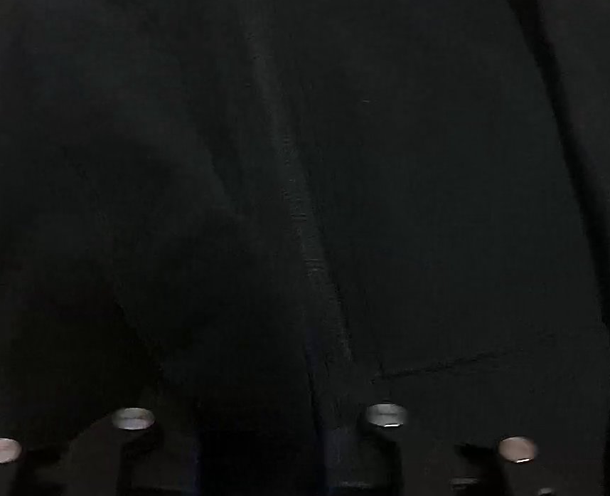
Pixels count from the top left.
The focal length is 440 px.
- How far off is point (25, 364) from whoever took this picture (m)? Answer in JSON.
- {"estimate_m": 0.114}
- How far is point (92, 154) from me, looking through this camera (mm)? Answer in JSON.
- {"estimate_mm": 133}
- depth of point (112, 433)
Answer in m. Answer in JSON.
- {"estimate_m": 0.072}
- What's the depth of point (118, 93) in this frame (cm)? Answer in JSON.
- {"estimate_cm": 13.9}
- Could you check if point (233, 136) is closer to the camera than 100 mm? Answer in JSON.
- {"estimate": false}
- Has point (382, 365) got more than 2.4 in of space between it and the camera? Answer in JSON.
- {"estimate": true}
